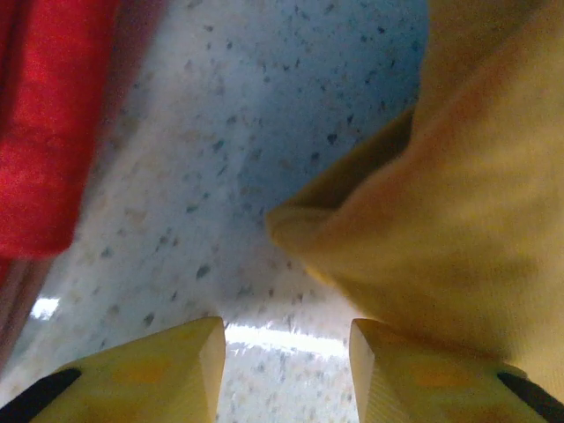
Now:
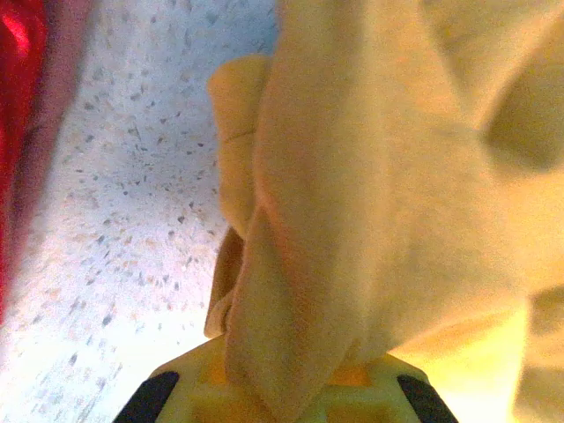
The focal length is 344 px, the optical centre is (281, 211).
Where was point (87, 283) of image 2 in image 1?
[187, 210]
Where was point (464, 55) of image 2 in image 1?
out of view
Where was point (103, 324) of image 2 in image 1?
[197, 276]
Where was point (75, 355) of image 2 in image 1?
[150, 315]
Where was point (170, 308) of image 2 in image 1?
[290, 268]
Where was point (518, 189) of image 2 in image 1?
out of view
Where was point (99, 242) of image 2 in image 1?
[215, 150]
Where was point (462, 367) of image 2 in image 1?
out of view
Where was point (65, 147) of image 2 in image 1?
out of view
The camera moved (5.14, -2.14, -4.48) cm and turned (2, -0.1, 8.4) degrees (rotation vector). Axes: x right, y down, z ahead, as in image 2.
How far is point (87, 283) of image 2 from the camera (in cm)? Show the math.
Match in image 1: (187, 210)
Lens distortion: small
Corrected for the turn = (187, 210) rotated by (-2, 0.1, -8.4) degrees = (189, 236)
Parallax in x = 189 - 87 = 102 px
Pixels from centre = 189 - 281 = -92 px
Depth = (focal length * move right - pixels from centre * move ahead) / parallax = (344 * 5.14 - (-92) * (-4.48)) / 102 = (1768.16 - 412.16) / 102 = 1356 / 102 = 13.3 cm
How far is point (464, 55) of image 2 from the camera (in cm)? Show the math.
Match in image 1: out of view, so can't triangulate
Estimated depth: about 11.9 cm
